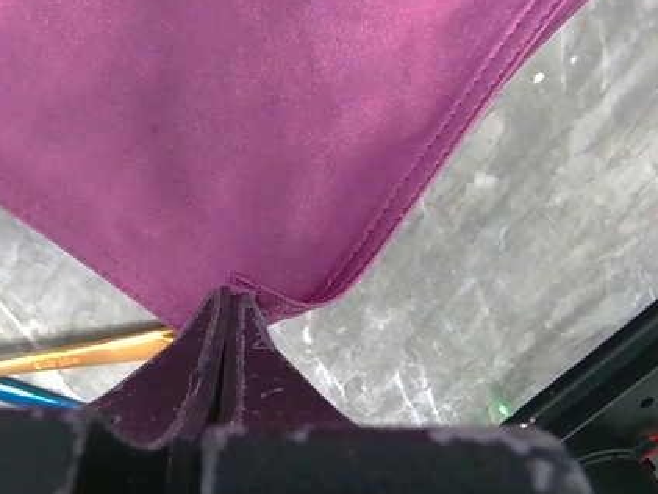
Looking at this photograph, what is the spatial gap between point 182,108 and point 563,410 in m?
0.211

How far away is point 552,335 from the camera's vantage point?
0.818ft

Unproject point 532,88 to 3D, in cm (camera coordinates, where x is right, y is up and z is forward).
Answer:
(6.0, 4.7, 18.7)

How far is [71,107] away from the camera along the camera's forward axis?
0.482ft

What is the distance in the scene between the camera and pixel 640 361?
0.268 metres

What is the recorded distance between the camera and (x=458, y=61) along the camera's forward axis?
17.1 centimetres

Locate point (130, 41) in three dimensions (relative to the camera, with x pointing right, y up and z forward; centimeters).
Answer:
(-4.8, 5.0, 14.3)

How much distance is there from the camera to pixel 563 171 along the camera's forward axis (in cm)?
20.7

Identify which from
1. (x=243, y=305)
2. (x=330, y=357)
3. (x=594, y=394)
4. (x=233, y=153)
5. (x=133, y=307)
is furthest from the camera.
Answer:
(x=594, y=394)

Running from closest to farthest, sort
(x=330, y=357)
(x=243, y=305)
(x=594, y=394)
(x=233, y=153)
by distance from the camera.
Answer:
(x=243, y=305) → (x=233, y=153) → (x=330, y=357) → (x=594, y=394)

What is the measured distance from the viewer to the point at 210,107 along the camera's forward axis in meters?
0.158

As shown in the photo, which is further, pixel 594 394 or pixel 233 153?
pixel 594 394

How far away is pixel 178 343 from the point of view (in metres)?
0.106

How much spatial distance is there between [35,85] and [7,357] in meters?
0.091

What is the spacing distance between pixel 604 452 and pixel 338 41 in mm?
214

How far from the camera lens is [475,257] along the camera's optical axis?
217mm

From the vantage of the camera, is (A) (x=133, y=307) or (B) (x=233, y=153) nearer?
(B) (x=233, y=153)

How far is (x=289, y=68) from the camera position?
158 mm

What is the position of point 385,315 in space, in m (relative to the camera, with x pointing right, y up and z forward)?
(0.019, -0.024, 0.220)

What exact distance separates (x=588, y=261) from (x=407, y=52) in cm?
11.5

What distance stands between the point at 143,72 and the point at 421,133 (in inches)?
3.13

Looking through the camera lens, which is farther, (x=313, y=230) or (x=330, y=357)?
(x=330, y=357)

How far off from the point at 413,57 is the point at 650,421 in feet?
0.674
